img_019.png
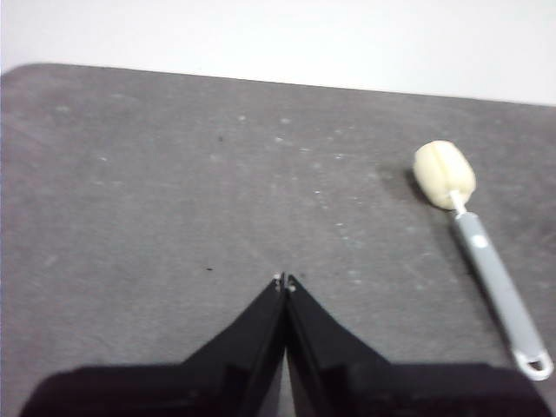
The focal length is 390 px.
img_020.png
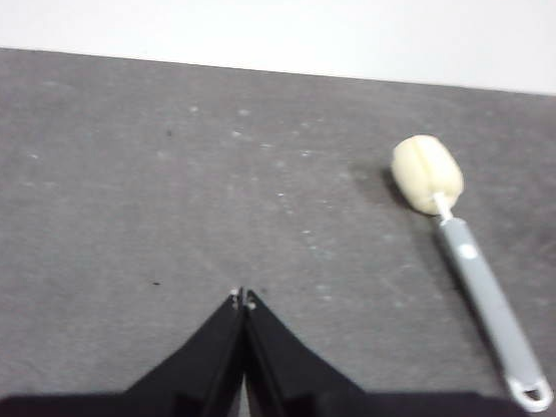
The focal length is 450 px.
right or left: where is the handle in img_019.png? right
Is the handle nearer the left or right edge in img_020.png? right
